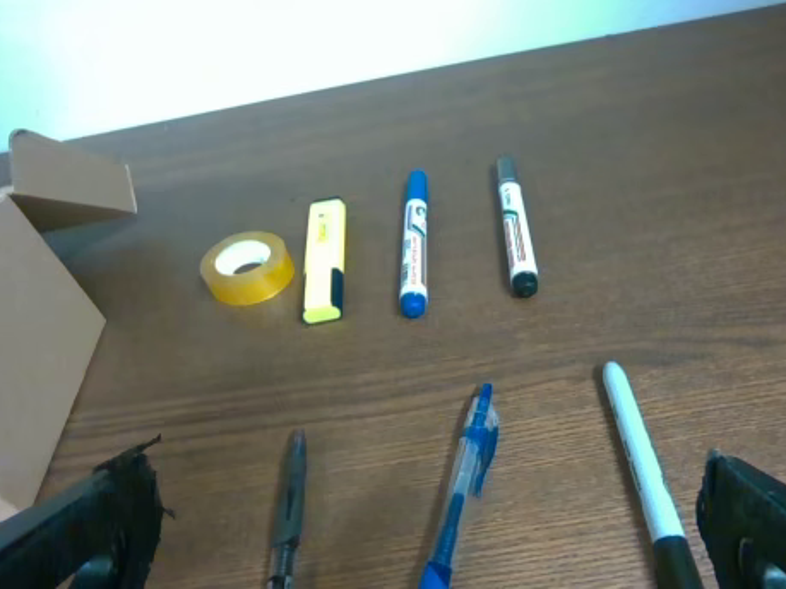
Is the tape roll too wide for the fingers, given they open to 11 cm?
a) Yes
b) No
b

where is the yellow highlighter at [326, 240] relative to the tape roll at [242, 286] in camera left/right, up/down, forward/back terms?
a) right by 4.8 cm, up by 3.0 cm and forward by 2.2 cm
b) left by 4.8 cm, up by 3.0 cm and forward by 2.2 cm
c) right by 4.8 cm, down by 3.0 cm and forward by 2.2 cm
d) left by 4.8 cm, down by 3.0 cm and forward by 2.2 cm
a

